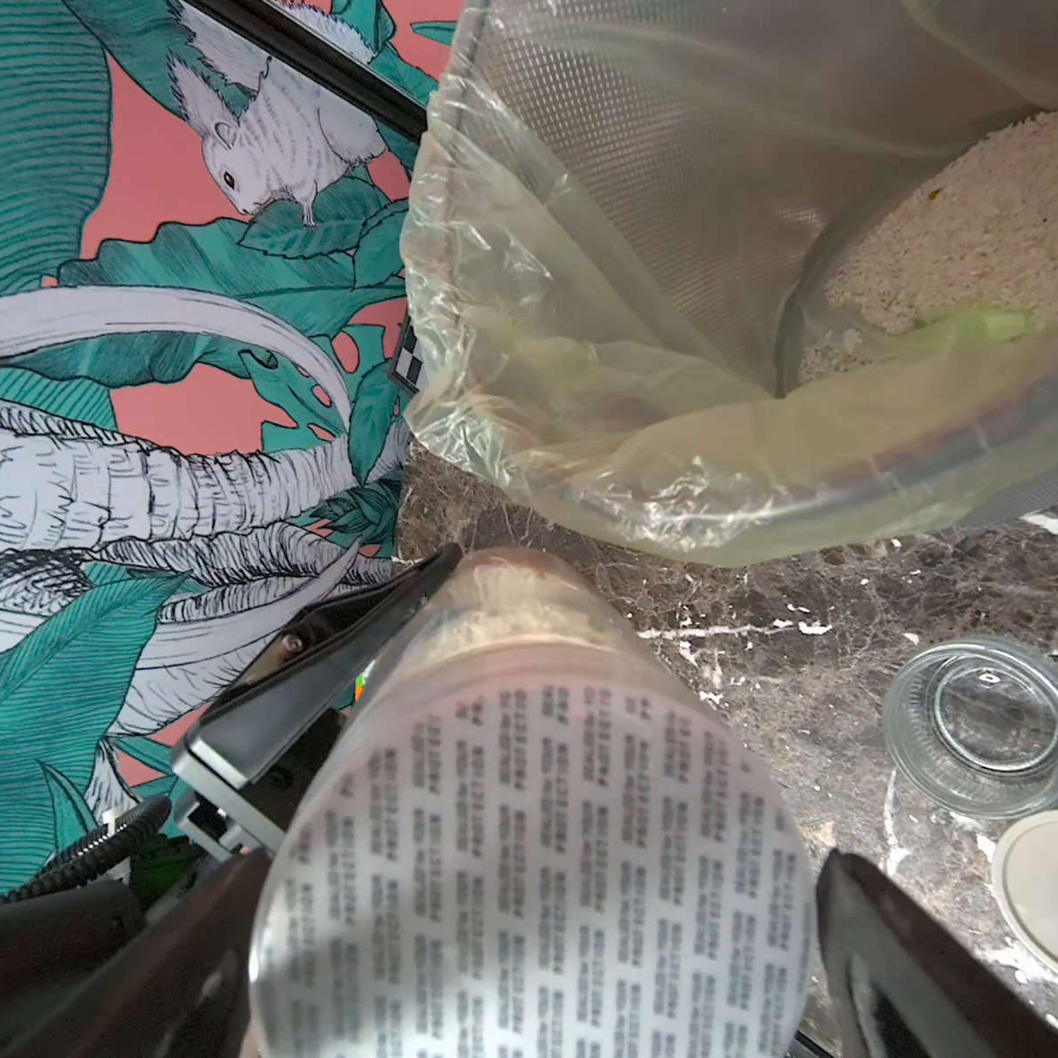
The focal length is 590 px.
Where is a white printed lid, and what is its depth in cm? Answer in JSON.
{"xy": [542, 868], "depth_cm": 8.1}
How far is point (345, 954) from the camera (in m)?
0.079
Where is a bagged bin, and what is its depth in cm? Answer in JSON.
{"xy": [666, 152], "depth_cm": 28.9}
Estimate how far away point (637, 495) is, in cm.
15.5
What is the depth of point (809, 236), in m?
0.389
